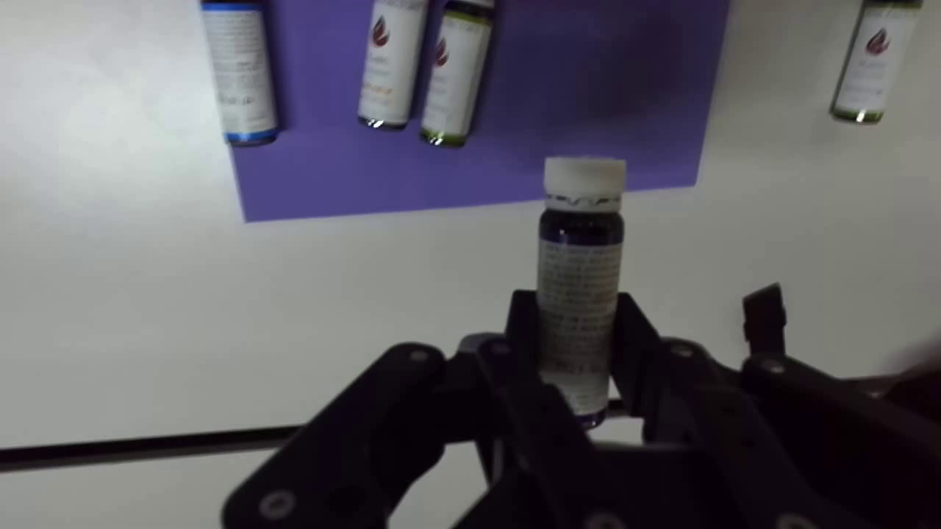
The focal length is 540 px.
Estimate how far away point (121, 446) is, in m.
0.344
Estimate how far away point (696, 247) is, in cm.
35.1
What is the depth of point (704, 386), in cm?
11.1
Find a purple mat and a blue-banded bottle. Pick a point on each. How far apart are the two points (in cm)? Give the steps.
Purple mat: pixel (323, 176), depth ≈ 28.8 cm
Blue-banded bottle: pixel (240, 73), depth ≈ 23.7 cm
Gap across the image ≈ 4.3 cm
Depth gap = 28.8 − 23.7 = 5.1 cm
Total distance = √(gap across the image² + depth gap²) = √(4.3² + 5.1²) = 6.7 cm
